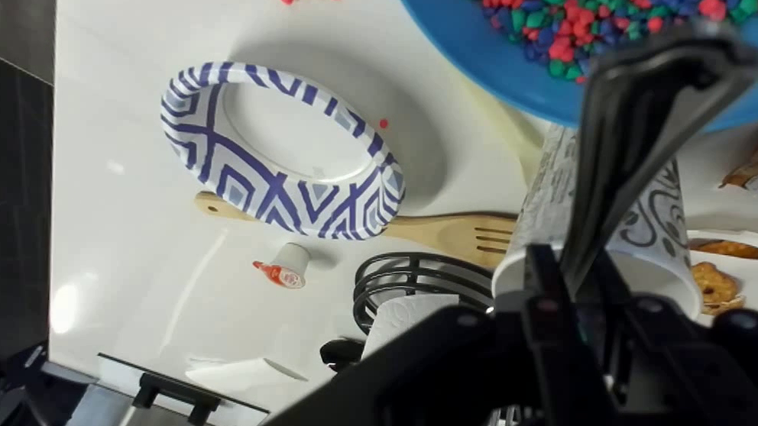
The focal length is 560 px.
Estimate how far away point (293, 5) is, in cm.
29.1
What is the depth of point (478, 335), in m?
0.116
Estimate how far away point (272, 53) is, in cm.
32.1
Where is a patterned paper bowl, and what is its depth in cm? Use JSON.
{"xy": [341, 208], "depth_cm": 39.6}
